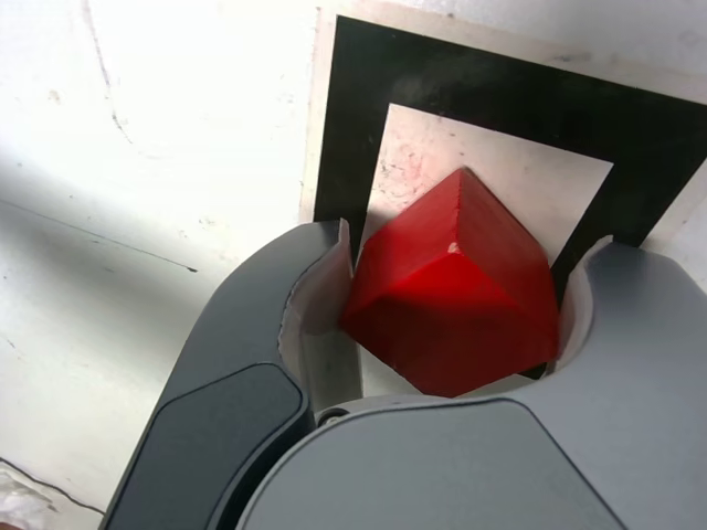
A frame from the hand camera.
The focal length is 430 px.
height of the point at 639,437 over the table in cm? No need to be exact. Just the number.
8
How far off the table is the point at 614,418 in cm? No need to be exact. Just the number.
8
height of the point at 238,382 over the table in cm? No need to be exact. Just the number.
8
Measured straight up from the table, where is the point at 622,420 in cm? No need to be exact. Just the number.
8
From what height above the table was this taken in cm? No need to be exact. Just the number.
12
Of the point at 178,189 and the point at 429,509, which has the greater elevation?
point at 429,509
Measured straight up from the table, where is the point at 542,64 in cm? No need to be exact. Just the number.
0
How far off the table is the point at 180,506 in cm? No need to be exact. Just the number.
10
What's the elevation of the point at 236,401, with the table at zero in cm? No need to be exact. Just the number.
9
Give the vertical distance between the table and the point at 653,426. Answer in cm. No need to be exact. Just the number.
8
